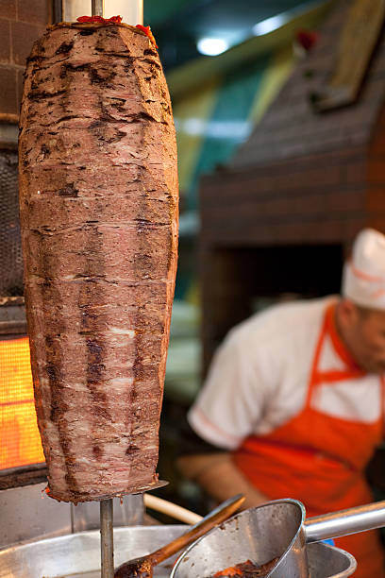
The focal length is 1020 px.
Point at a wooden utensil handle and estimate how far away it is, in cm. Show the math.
Pixel: (198, 529)
Edge pixels: (151, 562), (243, 497)
Span in the image = sqrt((243 - 151)^2 + (562 - 497)^2) = 113 px
True span ≈ 15.5 cm
Depth = focal length * true span / span in the image = 1020 * 15.5 / 113 = 139.9 cm
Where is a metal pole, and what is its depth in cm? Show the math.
Pixel: (107, 537)
Edge pixels: (106, 500), (107, 577)
Span in the image = sqrt((107 - 106)^2 + (577 - 500)^2) = 77 px
True span ≈ 9.5 cm
Depth = focal length * true span / span in the image = 1020 * 9.5 / 77 = 125.8 cm
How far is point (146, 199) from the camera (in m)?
1.17
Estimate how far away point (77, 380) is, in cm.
118.3
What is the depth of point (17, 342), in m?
1.51
